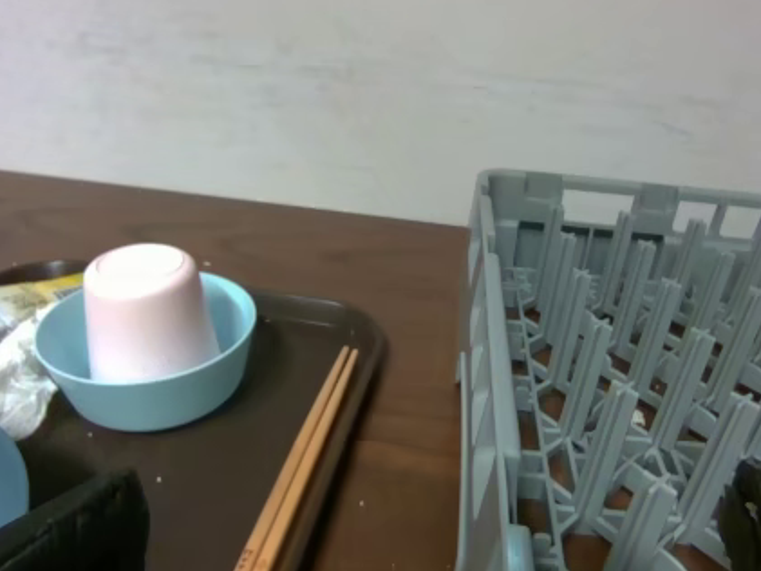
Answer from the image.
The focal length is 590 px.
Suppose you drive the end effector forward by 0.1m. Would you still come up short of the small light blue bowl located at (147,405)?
yes
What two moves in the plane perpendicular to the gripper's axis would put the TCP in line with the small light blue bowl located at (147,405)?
left by 0.148m and down by 0.108m
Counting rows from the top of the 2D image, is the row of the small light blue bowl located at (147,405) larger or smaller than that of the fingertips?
smaller
